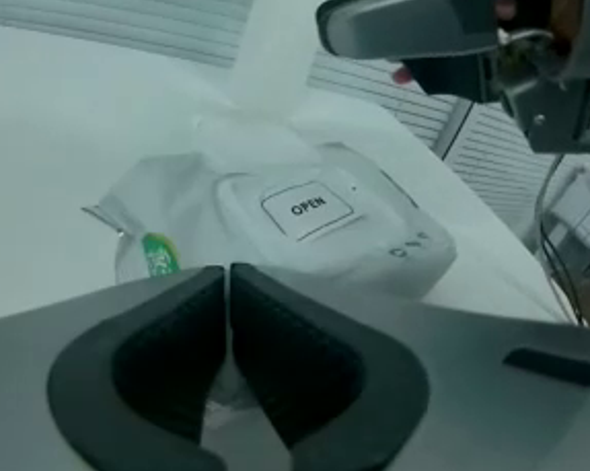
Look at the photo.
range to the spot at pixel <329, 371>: 3 inches
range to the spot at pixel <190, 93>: 12 inches
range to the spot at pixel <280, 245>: 5 inches
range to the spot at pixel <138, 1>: 13 inches
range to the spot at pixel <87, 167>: 7 inches
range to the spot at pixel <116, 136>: 8 inches
